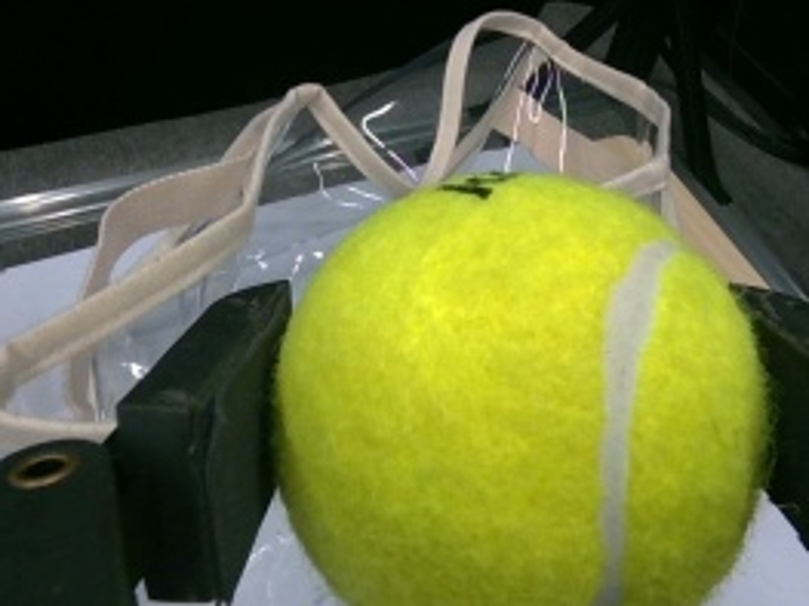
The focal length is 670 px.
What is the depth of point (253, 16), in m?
1.124
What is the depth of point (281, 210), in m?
0.434
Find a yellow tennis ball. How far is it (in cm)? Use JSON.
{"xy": [515, 413], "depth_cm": 7.0}
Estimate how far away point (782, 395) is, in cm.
8.5
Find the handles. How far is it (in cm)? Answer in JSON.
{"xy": [223, 189], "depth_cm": 26.2}
